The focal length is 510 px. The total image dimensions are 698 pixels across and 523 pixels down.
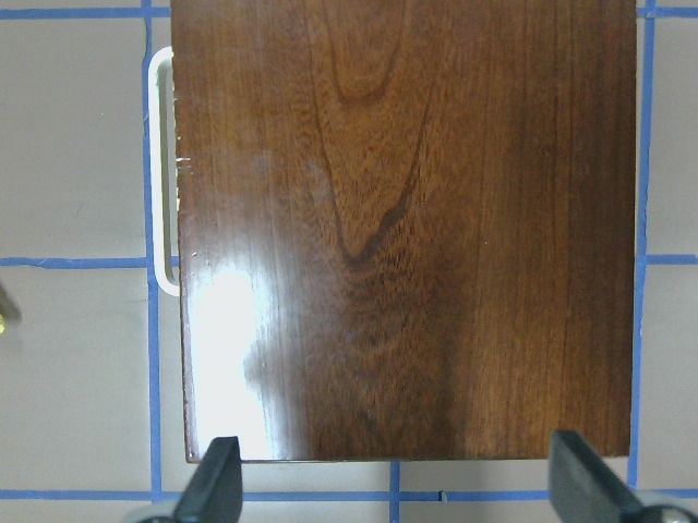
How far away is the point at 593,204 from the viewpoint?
289 mm

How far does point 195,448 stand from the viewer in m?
0.294

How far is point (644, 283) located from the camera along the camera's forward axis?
50.3 centimetres

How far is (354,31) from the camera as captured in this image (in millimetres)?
281

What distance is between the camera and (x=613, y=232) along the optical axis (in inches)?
11.41

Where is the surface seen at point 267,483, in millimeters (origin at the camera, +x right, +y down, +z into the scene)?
(-85, 223, 513)

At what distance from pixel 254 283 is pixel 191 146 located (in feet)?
0.278

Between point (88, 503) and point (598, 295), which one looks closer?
point (598, 295)

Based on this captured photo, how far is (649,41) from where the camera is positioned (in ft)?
1.604

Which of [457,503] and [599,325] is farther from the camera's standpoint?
[457,503]

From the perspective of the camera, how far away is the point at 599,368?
0.295m

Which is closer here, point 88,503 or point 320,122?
point 320,122

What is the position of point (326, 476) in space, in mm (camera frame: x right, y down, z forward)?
(-26, 216, 512)

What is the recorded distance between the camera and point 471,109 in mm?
285

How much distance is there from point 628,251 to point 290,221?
195 millimetres

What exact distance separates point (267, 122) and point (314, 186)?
4.4cm

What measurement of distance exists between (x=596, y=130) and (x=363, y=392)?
0.657 feet
